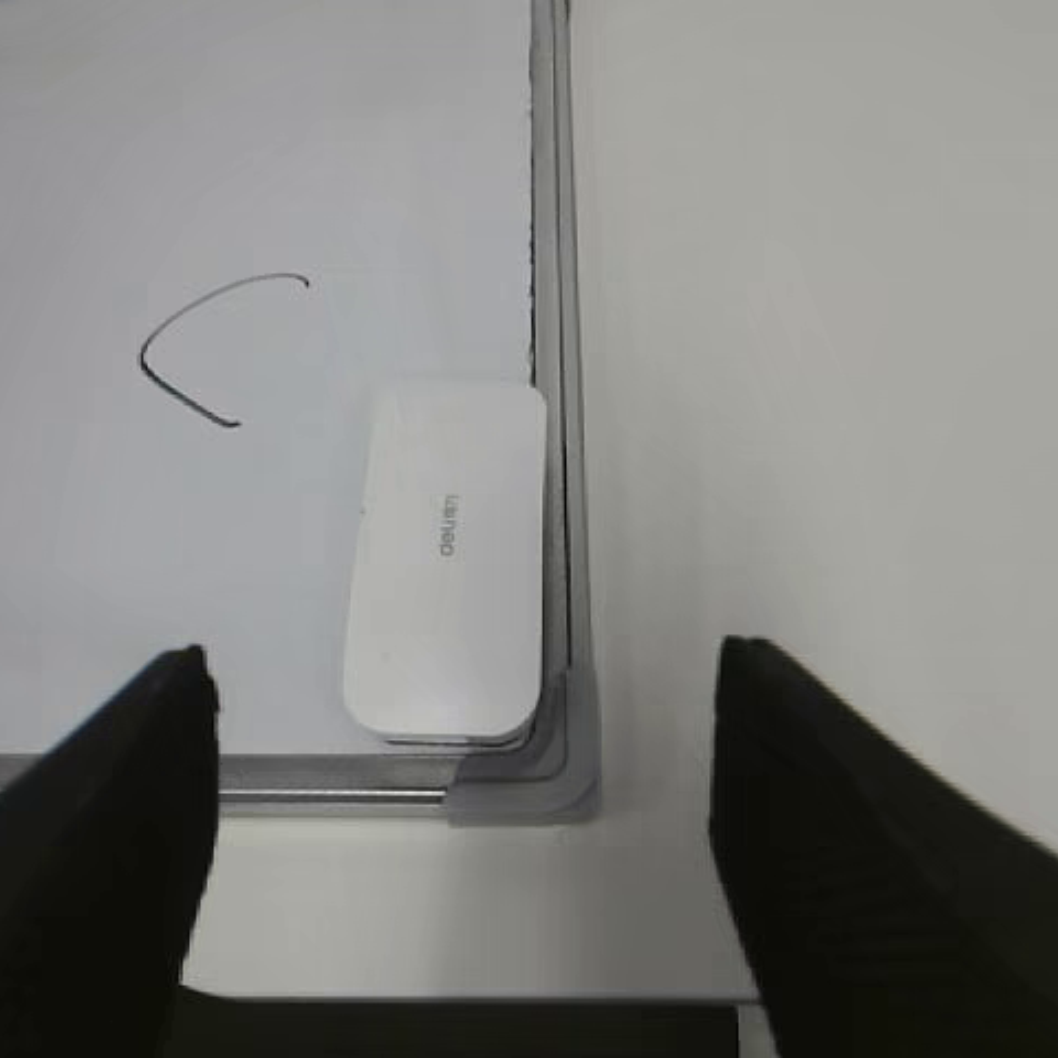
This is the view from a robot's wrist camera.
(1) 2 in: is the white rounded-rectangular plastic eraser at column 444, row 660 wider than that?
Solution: Yes
